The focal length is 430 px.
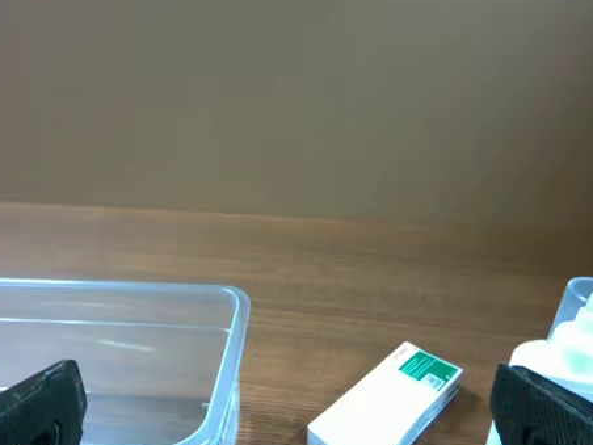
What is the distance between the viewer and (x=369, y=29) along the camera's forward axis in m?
0.52

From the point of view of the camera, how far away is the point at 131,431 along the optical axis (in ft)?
0.98

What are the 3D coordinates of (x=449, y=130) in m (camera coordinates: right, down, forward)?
(0.204, -0.122, 0.566)

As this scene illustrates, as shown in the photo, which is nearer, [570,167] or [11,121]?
[570,167]

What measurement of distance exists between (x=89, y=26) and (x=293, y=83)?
28.0 cm

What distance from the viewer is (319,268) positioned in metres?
0.51

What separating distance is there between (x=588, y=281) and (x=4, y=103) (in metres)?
0.74

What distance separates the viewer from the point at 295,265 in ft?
1.68

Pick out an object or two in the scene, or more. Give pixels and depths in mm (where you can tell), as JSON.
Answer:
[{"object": "white-green box", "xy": [388, 402], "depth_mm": 293}, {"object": "small clear bottle", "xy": [577, 360]}]

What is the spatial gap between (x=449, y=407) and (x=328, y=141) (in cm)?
37.9

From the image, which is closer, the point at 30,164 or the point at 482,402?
the point at 482,402

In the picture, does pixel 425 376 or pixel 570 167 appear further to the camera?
pixel 570 167

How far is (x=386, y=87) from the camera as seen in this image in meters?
0.55

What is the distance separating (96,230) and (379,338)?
42.5 centimetres

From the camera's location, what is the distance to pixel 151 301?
0.940ft

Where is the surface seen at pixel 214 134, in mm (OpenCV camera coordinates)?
(-117, -125, 608)

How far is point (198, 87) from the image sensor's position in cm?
58.2

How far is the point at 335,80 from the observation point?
1.824 feet
